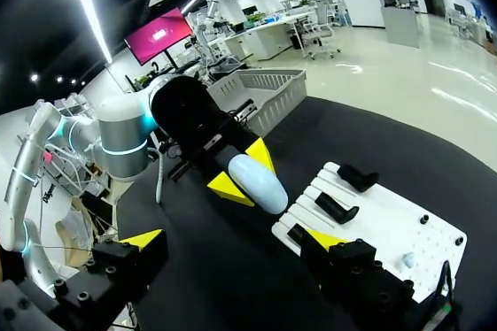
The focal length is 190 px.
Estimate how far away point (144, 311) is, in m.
0.25
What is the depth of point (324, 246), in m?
0.08
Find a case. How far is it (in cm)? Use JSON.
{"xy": [260, 181], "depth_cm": 13.2}
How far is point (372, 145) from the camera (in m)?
0.28
